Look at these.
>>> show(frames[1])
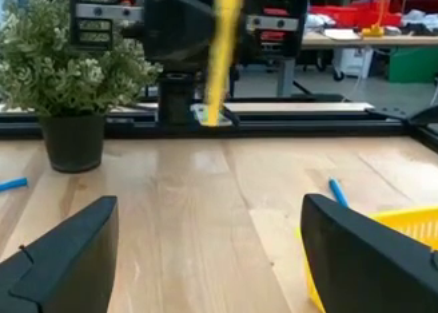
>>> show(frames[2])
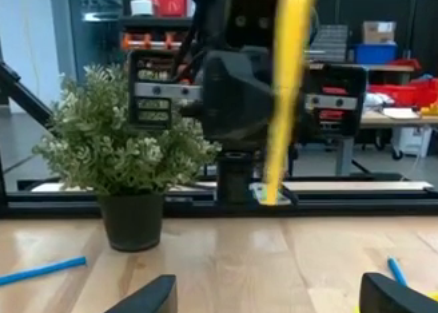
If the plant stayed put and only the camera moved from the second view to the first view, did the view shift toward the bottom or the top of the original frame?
The bottom.
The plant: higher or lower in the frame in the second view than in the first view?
Lower.
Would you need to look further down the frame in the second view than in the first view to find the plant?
Yes.
